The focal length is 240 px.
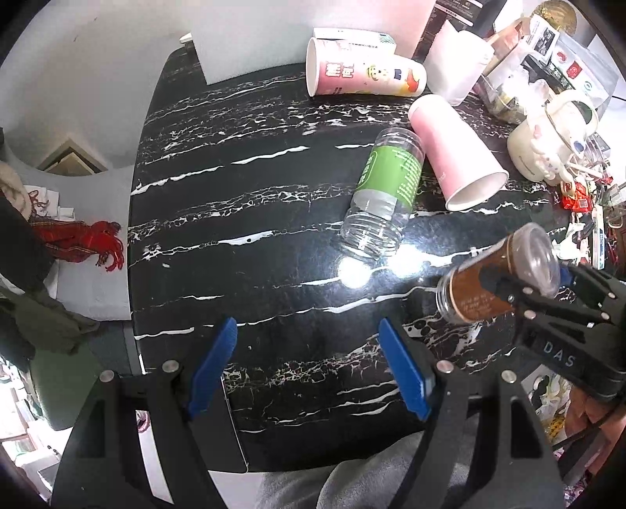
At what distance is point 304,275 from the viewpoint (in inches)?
9.50

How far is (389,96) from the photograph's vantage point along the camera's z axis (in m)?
0.298

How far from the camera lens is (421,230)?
25.3 centimetres

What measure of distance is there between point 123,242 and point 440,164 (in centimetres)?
74.3

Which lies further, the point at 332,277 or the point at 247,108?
the point at 247,108

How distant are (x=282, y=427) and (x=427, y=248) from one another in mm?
255

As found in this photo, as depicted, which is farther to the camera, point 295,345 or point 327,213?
point 327,213

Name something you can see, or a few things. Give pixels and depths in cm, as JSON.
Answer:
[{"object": "pink paper cup", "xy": [454, 149], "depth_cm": 20.4}, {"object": "green label", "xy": [391, 171], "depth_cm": 20.3}, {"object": "printed paper cup", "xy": [364, 74], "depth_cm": 23.9}, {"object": "brown label", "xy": [471, 289], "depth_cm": 16.5}, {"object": "black marble table", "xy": [254, 204], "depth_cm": 25.7}]

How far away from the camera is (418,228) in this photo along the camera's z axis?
254 mm

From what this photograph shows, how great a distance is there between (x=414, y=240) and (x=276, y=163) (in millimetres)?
181

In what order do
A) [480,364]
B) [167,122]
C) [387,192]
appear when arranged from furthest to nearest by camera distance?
1. [167,122]
2. [480,364]
3. [387,192]

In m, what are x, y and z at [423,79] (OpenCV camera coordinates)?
(0.162, -0.244, 0.249)

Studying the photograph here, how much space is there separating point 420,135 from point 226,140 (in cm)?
24.5

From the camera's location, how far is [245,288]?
0.779ft

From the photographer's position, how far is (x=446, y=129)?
0.212 m

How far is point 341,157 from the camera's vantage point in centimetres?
27.1

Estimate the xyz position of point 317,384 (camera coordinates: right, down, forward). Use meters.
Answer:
(0.009, 0.136, 0.218)

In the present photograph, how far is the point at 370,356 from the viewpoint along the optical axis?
0.736 feet
